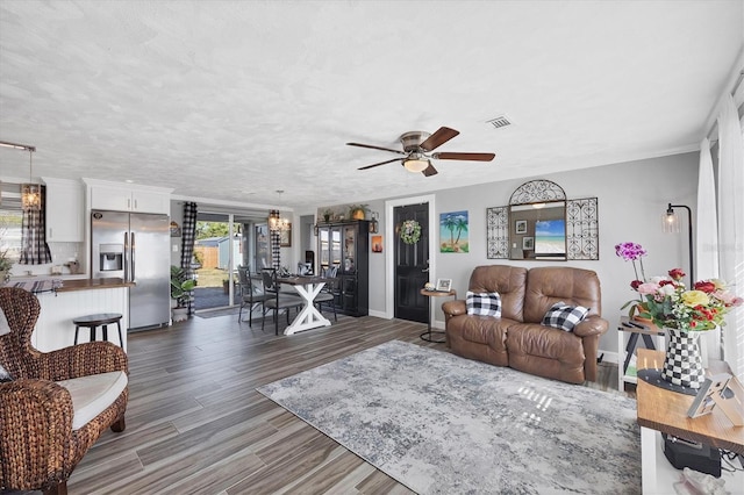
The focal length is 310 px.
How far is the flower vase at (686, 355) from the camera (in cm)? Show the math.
Edge pixels: (683, 330), (683, 387)
True size ≈ 31.4 cm
Apparent size = 387 - 330 = 57 px
Depth = focal length * true size / apparent size = 310 * 31.4 / 57 = 170.8 cm
